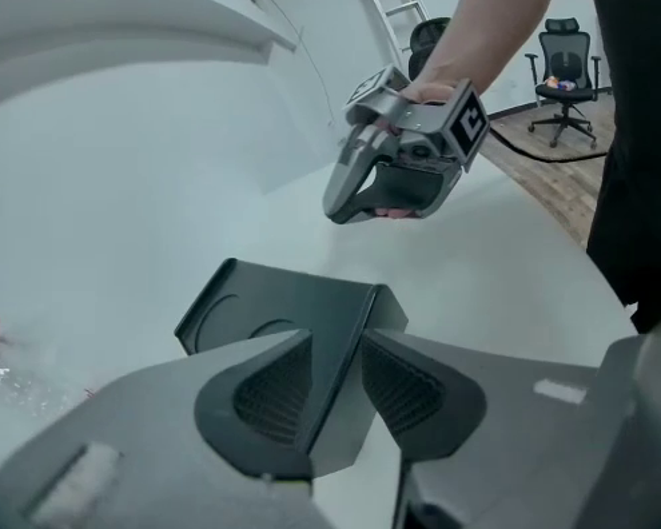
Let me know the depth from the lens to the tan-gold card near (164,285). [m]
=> I don't see any tan-gold card in this image.
